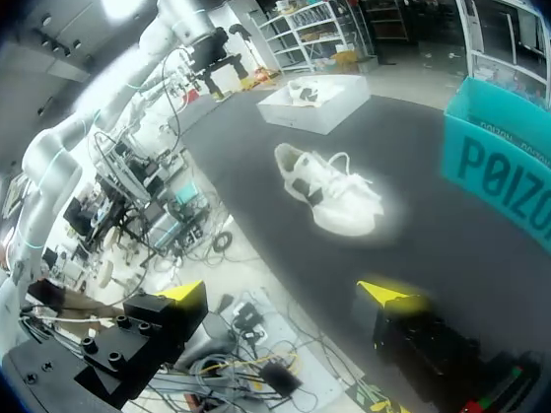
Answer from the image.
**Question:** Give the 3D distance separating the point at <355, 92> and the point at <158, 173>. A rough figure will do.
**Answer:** 3.18 m.

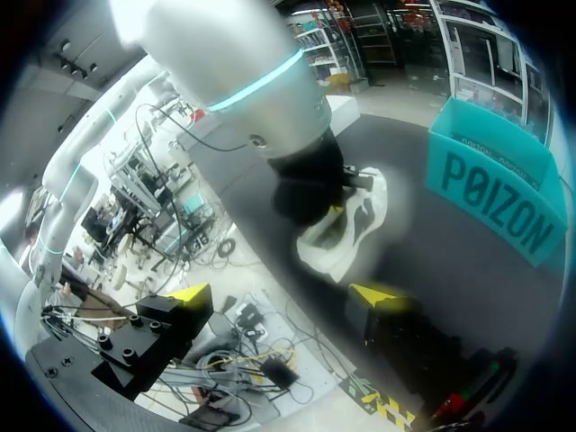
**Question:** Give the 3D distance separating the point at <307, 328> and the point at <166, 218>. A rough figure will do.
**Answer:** 1.76 m.

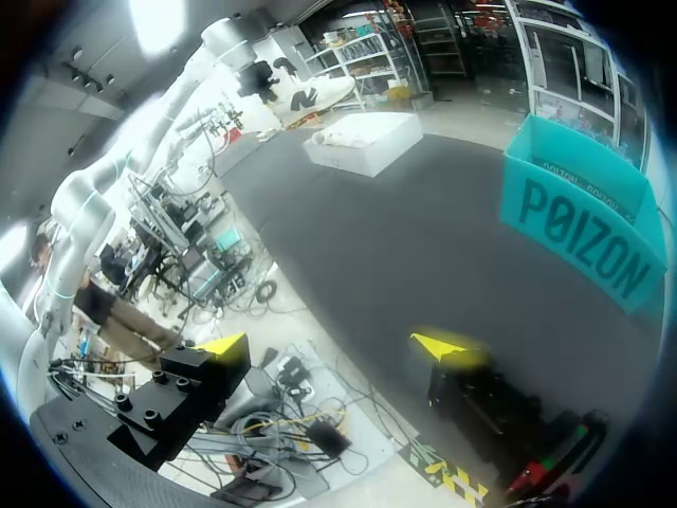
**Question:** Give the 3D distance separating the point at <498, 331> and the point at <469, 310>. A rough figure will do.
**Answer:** 0.06 m.

